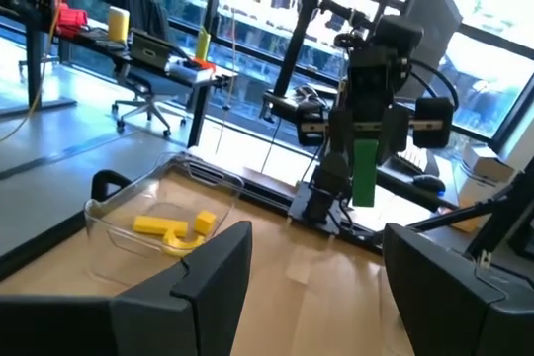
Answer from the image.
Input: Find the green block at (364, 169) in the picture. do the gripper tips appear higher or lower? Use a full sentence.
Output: The gripper tips are lower in the picture.
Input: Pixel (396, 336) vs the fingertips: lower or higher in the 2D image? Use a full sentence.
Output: In the 2D image, pixel (396, 336) appears lower than the fingertips.
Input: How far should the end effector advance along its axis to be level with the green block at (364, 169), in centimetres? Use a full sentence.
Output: Looking down the gripper's axis, the fingertips are behind the green block at (364, 169) by 25.9 centimetres.
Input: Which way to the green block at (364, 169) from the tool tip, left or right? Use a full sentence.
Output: Relative to the gripper, the green block at (364, 169) is on the right.
